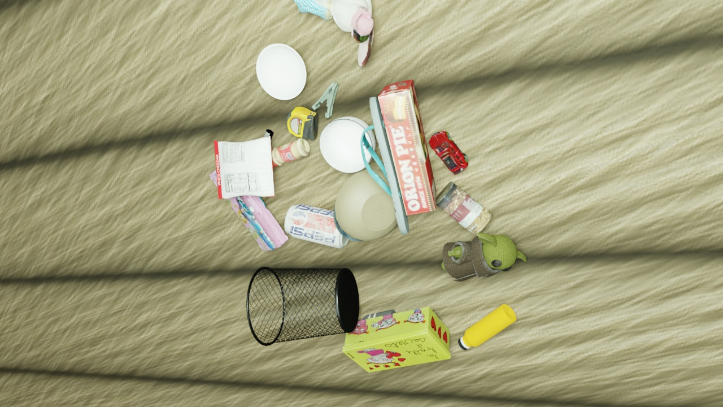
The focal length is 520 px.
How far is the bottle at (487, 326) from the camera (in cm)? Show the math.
Opposite edges: (460, 346), (513, 310)
Physical size ≈ 14.2 cm
Apparent size = √((513 − 460)² + (346 − 310)²) = 64 px
Depth = focal length × physical size ÷ apparent size = 520 × 14.2 ÷ 64 = 115.4 cm
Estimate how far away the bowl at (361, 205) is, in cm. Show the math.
Opposite edges: (365, 169), (365, 241)
Physical size ≈ 14.5 cm
Apparent size = 241 − 169 = 72 px
Depth = focal length × physical size ÷ apparent size = 520 × 14.5 ÷ 72 = 104.7 cm
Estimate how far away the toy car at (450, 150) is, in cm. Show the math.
Opposite edges: (434, 133), (463, 170)
Physical size ≈ 9.1 cm
Apparent size = √((463 − 434)² + (170 − 133)²) = 47 px
Depth = focal length × physical size ÷ apparent size = 520 × 9.1 ÷ 47 = 100.7 cm
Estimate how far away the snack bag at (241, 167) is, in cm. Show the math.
Opposite edges: (261, 137), (261, 196)
Physical size ≈ 12.9 cm
Apparent size = 196 − 137 = 59 px
Depth = focal length × physical size ÷ apparent size = 520 × 12.9 ÷ 59 = 113.7 cm
